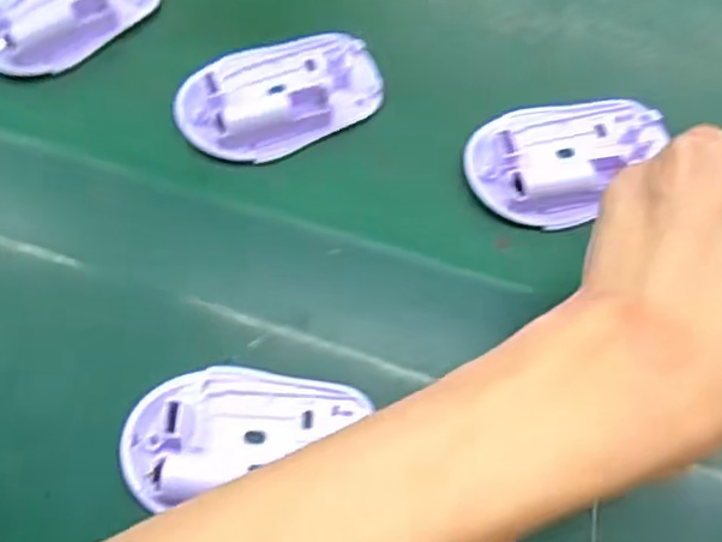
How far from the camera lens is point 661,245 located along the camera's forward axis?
0.726 ft

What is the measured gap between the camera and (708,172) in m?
0.233

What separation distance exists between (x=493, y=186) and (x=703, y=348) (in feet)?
0.534

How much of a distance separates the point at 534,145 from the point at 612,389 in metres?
0.190

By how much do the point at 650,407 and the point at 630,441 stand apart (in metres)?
0.010

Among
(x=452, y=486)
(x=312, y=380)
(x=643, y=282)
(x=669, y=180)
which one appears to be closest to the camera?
(x=452, y=486)

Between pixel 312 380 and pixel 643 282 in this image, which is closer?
pixel 643 282

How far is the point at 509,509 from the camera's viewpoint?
186 millimetres

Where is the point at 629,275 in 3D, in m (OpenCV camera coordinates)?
(0.075, 0.001, 0.217)

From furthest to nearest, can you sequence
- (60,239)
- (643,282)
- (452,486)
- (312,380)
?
(60,239), (312,380), (643,282), (452,486)

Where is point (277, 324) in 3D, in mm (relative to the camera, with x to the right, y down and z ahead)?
(-36, 23, 327)

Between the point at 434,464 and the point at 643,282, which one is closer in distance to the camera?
the point at 434,464

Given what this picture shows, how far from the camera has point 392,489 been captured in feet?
0.606

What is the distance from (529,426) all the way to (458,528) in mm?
31

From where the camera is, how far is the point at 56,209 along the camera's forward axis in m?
0.355

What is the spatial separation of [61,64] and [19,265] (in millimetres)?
106

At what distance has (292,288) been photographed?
0.337 m

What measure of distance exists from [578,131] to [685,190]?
142 mm

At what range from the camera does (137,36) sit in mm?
390

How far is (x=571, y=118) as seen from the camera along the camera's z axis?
0.371 meters

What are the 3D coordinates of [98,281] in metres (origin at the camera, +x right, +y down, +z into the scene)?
(-0.118, 0.005, 0.341)

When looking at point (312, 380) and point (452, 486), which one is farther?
point (312, 380)

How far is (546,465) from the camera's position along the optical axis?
0.618 feet
